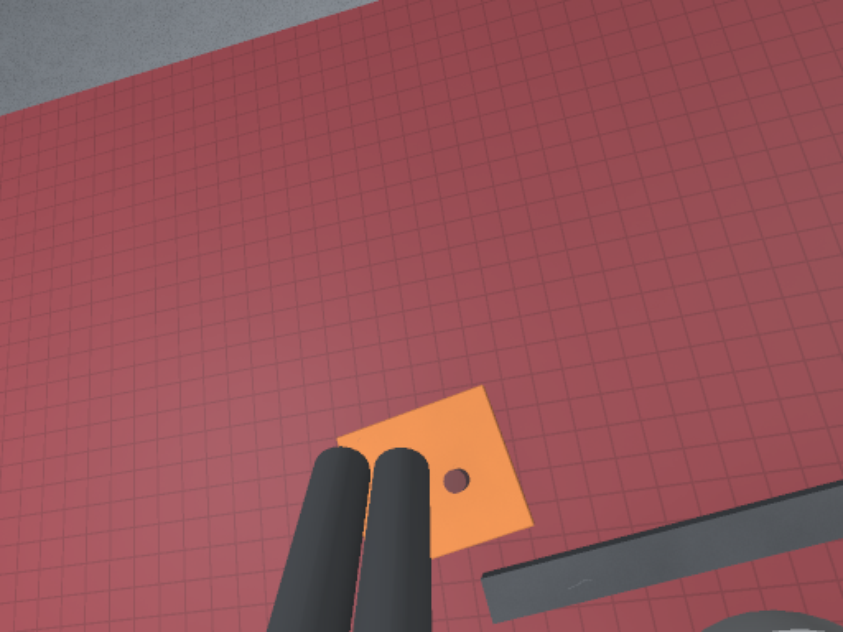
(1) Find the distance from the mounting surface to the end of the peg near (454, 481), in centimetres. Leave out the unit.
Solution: 1.4
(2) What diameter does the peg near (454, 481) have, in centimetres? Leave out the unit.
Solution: 1.0
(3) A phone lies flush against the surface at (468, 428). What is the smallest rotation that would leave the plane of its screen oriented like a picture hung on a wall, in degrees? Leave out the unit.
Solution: 90
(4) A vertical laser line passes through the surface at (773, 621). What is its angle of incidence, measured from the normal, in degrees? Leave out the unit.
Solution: 90
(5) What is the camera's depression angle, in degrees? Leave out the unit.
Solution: 72
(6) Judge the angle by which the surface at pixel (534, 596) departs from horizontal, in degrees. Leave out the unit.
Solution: 0
